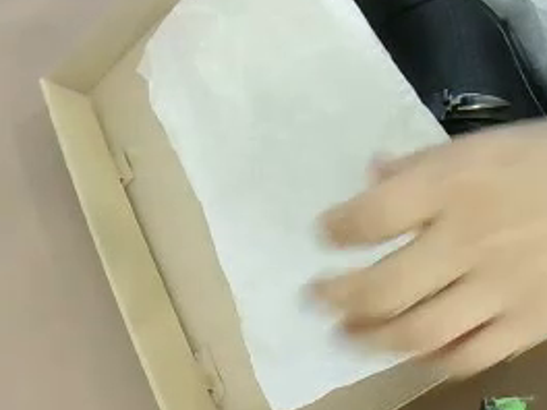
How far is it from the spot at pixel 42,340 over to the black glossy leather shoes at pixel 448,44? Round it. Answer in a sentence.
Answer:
The actual distance between the spot at pixel 42,340 and the black glossy leather shoes at pixel 448,44 is close to 13 in.
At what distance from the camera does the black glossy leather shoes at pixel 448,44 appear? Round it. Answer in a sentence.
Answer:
In this image, the depth of the black glossy leather shoes at pixel 448,44 is roughly 18 in.
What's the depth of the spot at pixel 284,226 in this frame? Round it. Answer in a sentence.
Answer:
From the lens, the spot at pixel 284,226 is about 18 in away.
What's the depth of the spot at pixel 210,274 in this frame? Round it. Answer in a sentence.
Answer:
The z-distance from the camera to the spot at pixel 210,274 is 20 in.
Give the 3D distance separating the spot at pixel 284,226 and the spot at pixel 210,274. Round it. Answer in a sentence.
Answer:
Measured in 3D, the distance from the spot at pixel 284,226 to the spot at pixel 210,274 is 3 in.
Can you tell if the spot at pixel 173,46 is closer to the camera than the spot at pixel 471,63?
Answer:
no
